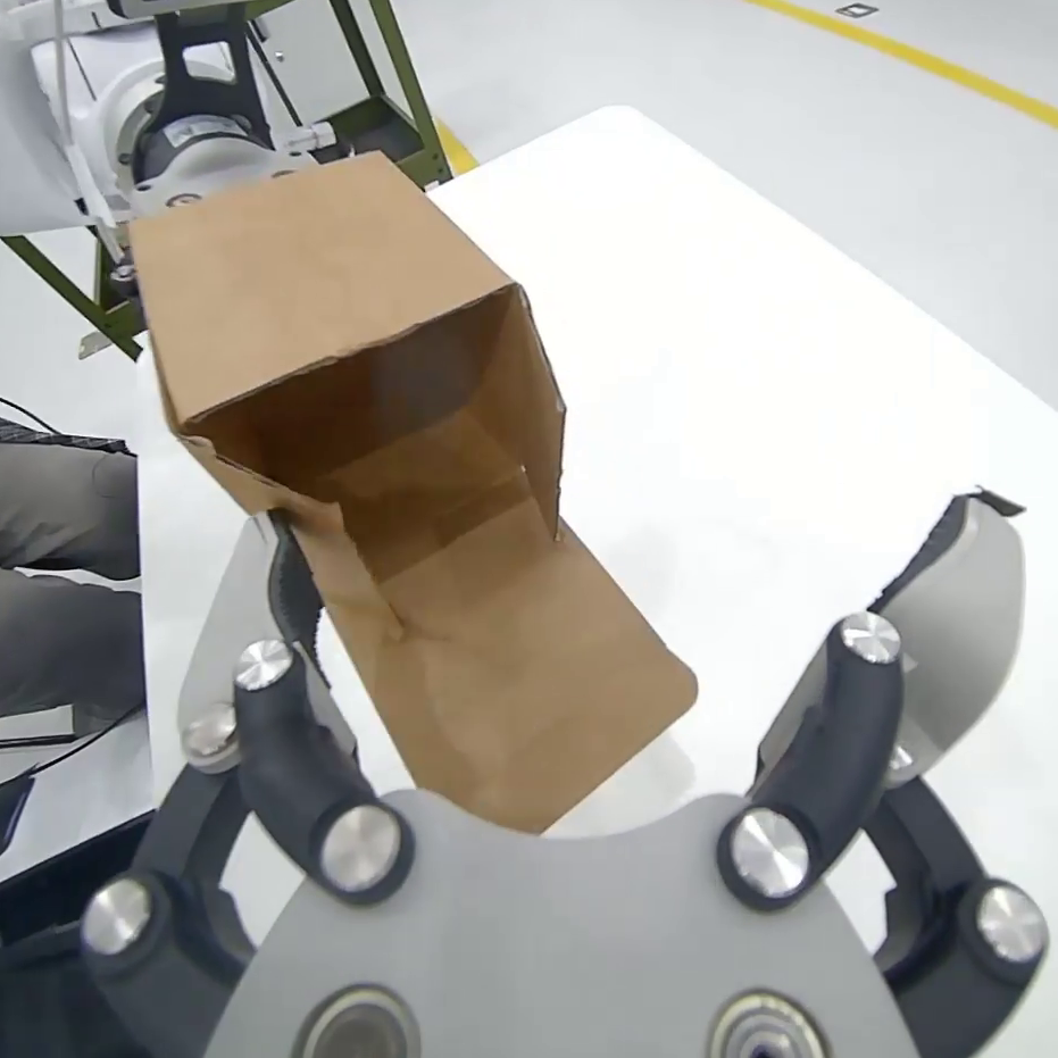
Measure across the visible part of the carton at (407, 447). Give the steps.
True span ≈ 19.9 cm
Edges: (230, 190), (624, 760)
Span in the image = sqrt((624 - 230)^2 + (760 - 190)^2) = 693 px
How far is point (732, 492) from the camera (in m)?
0.341
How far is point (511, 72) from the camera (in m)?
2.027
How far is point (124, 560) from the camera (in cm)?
67.2
